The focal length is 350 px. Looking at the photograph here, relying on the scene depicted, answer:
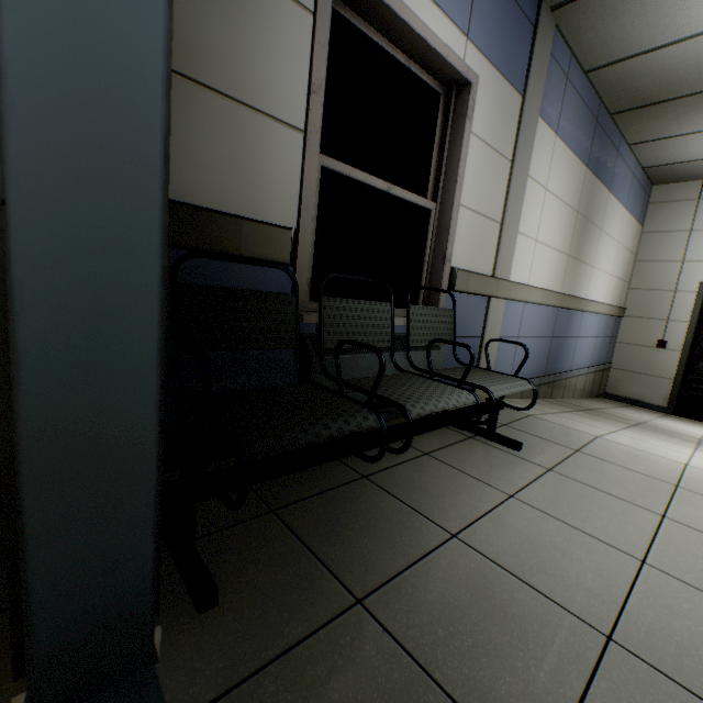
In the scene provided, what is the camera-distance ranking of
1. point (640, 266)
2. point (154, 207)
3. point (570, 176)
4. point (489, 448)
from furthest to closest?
point (640, 266) → point (570, 176) → point (489, 448) → point (154, 207)

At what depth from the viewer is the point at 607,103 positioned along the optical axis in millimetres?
3988

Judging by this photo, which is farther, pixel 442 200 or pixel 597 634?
pixel 442 200

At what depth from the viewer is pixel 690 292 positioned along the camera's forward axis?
589 centimetres

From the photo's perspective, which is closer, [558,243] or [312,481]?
[312,481]

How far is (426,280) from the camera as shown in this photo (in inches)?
106

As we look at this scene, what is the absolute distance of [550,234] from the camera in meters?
3.80

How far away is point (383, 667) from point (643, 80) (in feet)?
17.3

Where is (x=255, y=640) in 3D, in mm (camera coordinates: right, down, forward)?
(-238, 718, 872)

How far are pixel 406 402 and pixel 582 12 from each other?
3.66 metres

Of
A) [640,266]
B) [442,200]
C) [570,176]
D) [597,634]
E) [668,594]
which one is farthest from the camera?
[640,266]

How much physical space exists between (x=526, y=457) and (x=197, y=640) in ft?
6.38

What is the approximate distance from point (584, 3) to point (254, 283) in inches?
137

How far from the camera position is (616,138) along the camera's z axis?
180 inches

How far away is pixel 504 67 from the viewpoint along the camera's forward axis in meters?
2.66

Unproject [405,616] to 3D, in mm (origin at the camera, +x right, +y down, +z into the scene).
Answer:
(152, 743, 984)

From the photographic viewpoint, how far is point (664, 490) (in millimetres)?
1919

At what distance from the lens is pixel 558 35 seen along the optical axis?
3.09 meters

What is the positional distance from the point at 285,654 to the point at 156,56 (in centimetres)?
125

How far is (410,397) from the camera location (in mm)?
1487

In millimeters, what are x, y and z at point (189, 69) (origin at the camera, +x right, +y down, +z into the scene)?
(-616, -1071, 1336)

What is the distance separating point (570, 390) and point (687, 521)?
409cm

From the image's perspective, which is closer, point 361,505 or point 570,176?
point 361,505
